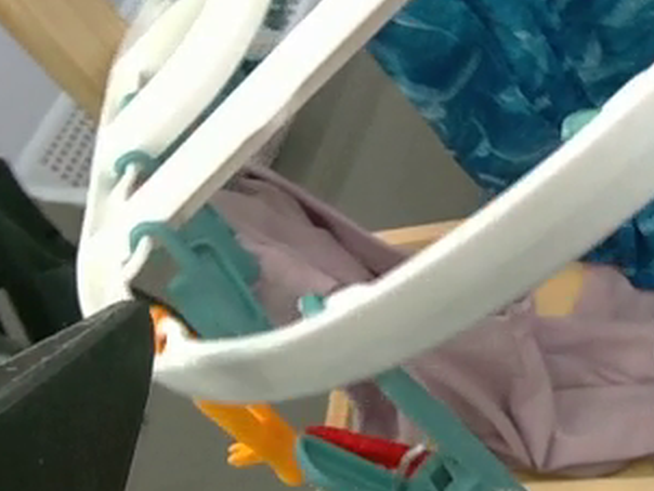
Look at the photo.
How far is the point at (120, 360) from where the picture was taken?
~13.7 cm
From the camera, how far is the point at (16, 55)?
~108.3 cm
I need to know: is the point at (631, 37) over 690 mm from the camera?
No
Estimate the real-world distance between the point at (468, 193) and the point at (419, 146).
~8.7 cm
